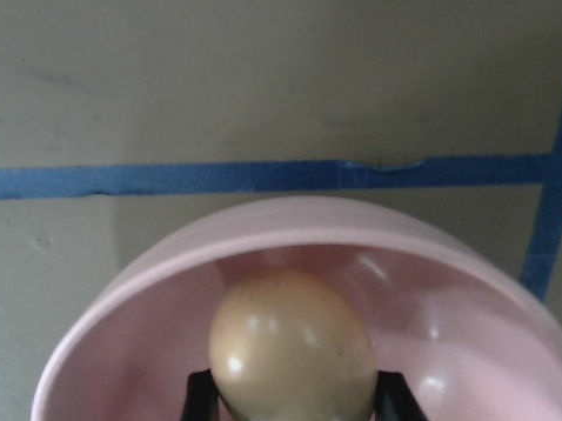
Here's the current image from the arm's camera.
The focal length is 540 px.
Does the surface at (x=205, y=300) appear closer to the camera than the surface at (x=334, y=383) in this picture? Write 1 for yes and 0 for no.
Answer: 0
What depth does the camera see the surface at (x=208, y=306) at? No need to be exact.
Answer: 7 inches.
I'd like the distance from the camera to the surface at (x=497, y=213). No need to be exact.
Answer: I'd say 7 inches.
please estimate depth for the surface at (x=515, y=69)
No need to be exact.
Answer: Maybe 6 inches.
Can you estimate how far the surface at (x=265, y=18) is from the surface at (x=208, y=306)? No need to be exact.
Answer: They're about 3 inches apart.
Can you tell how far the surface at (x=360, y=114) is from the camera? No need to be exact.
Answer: It's about 6 inches away.
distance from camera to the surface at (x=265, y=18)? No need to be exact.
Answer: 5 inches, roughly.
